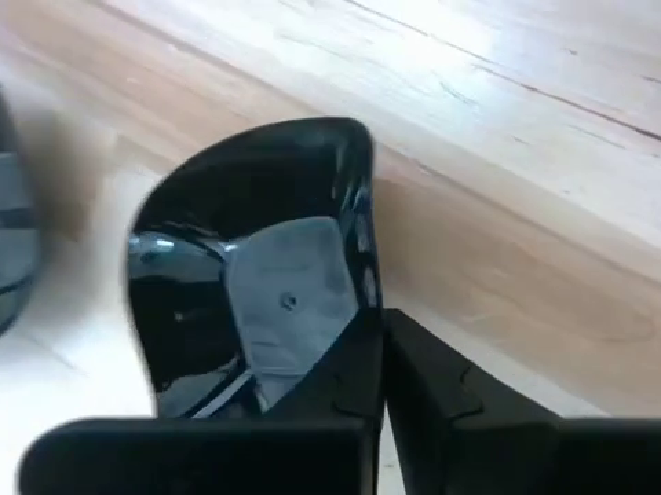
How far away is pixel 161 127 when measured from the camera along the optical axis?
0.144 m

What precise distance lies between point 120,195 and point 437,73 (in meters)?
0.109

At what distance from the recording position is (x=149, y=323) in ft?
0.368

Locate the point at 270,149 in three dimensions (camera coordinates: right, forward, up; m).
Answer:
(-0.015, 0.109, 0.024)

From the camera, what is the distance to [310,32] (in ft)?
0.416

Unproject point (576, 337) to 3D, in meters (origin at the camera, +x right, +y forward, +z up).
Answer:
(0.067, 0.120, -0.025)

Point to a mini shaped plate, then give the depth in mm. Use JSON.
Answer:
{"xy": [248, 268], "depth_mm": 110}

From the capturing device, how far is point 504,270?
12.2 centimetres

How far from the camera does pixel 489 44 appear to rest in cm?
11.5

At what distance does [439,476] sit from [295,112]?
10.3 cm

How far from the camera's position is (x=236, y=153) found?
110 mm

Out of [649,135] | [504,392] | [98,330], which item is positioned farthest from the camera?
[98,330]

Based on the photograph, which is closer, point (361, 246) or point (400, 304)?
point (361, 246)

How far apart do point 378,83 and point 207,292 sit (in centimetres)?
7.3

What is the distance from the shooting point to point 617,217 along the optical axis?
0.369 ft

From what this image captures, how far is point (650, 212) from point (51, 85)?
0.187 metres

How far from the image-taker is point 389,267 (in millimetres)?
131

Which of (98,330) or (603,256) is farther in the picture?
(98,330)
